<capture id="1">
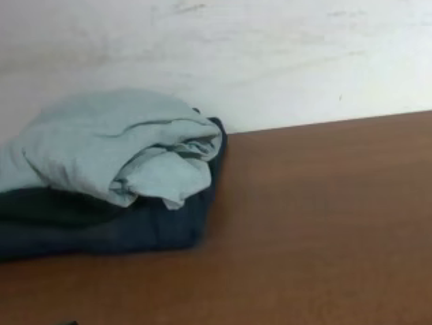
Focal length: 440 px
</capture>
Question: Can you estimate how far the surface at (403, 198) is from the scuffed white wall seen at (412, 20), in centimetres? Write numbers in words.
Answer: Twenty-seven centimetres

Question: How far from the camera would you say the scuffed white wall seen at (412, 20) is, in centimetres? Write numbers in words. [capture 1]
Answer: Fifty-six centimetres

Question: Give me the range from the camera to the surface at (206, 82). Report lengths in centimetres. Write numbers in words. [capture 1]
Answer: Sixty-one centimetres

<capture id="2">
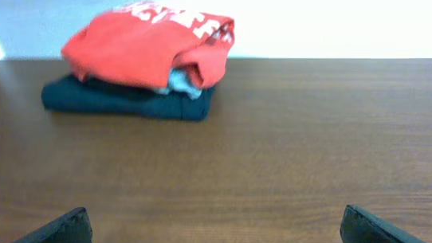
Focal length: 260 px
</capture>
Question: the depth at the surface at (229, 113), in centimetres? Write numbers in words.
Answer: Forty centimetres

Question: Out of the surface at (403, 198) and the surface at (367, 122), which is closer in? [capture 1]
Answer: The surface at (403, 198)

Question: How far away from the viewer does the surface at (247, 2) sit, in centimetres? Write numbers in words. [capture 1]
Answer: Fifty-seven centimetres

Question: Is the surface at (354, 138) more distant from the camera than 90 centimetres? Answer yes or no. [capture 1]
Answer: No

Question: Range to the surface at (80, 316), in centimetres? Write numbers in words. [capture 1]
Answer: Thirty-six centimetres

